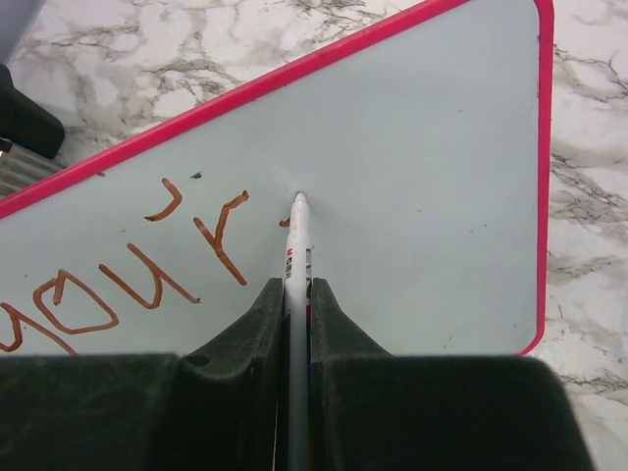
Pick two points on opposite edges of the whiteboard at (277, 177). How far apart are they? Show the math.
Physical size ≈ 23.7 cm
Edges: (53, 177), (546, 177)
Size in pixels = 546 - 53 = 493 px
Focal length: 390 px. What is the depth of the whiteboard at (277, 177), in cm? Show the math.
Depth = focal length · physical size / size in pixels = 390 · 23.7 / 493 = 18.7 cm
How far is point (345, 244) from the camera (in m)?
0.202
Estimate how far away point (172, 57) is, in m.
0.466
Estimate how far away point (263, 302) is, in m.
0.117
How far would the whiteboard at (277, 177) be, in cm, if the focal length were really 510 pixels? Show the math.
Depth = focal length · physical size / size in pixels = 510 · 23.7 / 493 = 24.5 cm
